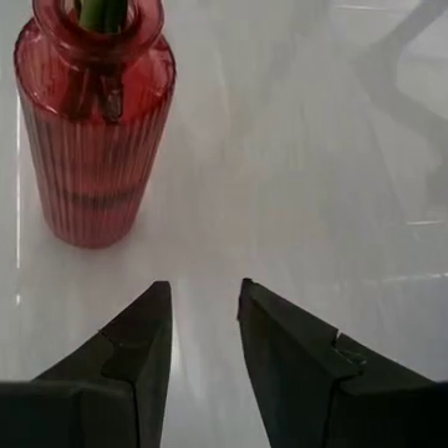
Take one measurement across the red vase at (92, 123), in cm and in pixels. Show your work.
Physical size ≈ 4.7 cm
Endpoints: (26, 123), (163, 123)
Size in the image = 163 - 26 = 137 px
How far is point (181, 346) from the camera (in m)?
0.211
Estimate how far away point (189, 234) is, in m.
0.235
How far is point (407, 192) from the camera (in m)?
0.281
